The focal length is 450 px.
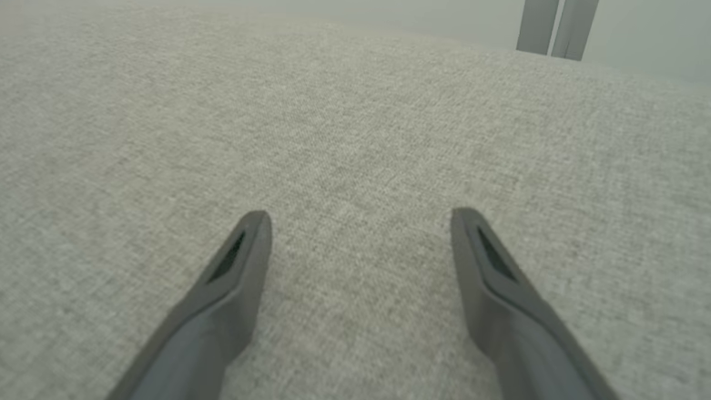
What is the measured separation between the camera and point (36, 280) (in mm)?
107

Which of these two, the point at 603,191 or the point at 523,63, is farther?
the point at 523,63

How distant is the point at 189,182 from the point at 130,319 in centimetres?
4.9

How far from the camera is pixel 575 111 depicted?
0.563ft

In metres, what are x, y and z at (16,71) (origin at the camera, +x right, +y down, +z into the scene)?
(-0.169, -0.064, 0.214)

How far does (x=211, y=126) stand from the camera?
0.162 metres

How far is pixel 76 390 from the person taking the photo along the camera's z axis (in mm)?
86

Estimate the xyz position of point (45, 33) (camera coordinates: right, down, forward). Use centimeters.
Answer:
(-18.9, -10.2, 26.3)

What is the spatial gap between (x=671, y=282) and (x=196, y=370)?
10.4cm

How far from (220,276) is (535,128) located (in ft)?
0.402

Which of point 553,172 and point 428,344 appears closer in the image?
point 428,344

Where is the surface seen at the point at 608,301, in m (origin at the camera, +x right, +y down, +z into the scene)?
(0.056, 0.022, 0.101)

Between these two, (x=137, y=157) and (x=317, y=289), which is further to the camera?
(x=137, y=157)

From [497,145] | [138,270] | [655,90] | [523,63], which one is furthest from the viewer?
[523,63]

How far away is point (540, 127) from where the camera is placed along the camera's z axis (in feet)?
0.532

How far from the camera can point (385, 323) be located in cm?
9.7

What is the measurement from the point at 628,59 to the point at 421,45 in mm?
379

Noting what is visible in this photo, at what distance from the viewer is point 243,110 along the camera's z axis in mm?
172

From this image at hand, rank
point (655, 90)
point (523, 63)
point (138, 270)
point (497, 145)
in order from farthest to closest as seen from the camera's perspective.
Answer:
point (523, 63) → point (655, 90) → point (497, 145) → point (138, 270)

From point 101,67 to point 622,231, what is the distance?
0.227 meters

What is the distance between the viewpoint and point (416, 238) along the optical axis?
116 mm

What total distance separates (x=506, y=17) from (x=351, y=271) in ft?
1.734

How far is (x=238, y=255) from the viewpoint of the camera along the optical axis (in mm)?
93
